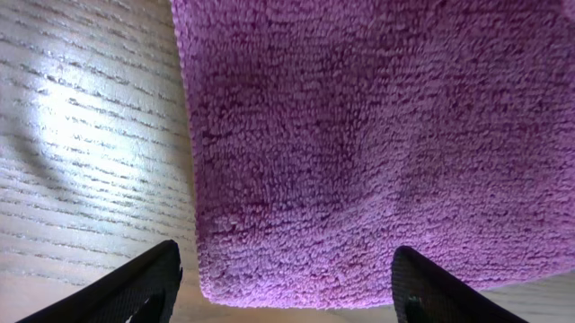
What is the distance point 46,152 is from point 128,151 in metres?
0.024

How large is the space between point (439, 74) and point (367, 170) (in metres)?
0.037

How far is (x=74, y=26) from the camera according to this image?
7.5 cm

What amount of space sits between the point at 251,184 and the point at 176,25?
4.9 cm

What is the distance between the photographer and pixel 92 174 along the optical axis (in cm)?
9.6

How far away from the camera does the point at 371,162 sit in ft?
0.311

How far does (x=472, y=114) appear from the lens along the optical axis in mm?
98

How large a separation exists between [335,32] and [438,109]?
0.044 metres

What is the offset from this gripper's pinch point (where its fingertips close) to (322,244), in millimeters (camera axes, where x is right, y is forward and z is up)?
(14, 8, 5)

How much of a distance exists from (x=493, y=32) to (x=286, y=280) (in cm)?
10.6

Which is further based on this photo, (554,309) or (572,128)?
(554,309)

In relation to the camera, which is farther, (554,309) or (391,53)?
(554,309)

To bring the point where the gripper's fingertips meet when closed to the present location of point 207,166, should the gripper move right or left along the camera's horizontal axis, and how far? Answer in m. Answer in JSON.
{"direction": "left", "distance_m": 0.023}

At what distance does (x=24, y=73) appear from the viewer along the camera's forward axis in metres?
0.078

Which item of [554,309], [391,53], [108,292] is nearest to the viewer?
[108,292]

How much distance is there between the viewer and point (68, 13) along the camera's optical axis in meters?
0.074

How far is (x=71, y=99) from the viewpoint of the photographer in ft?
0.274

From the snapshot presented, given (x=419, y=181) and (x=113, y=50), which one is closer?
(x=113, y=50)

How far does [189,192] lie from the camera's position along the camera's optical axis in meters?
0.107

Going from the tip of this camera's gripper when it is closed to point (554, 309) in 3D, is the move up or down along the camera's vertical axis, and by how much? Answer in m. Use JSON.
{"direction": "down", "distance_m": 0.073}

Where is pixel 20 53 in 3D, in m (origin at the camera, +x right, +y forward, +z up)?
(-0.070, 0.076, 0.028)

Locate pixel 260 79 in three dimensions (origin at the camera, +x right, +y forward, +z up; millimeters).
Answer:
(-7, 83, 23)

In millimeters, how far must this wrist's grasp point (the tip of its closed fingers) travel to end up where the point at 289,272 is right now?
12

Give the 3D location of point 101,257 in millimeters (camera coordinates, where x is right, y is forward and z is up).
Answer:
(-72, 113, -38)

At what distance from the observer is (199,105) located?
3.27 inches

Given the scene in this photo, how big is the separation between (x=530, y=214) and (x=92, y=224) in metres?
0.170

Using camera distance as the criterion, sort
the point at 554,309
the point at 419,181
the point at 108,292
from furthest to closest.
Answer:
the point at 554,309, the point at 419,181, the point at 108,292
